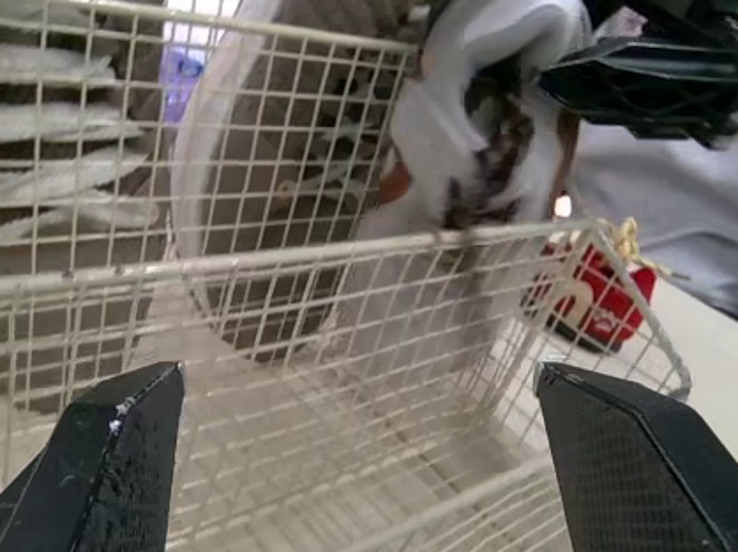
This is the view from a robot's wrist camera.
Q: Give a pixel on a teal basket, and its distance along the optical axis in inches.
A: Teal basket not found.
Q: How far off is the point at [532, 339] from whoever took this picture? (Unit: inches)
A: Around 13.0 in.
Q: I want to know how far the point at [530, 247] is from the camera. (Unit: inches)
A: Around 11.0 in.
Q: What's the z-distance of the basket at [258, 489] from the camera? (Unit: inches)
A: Around 11.7 in.
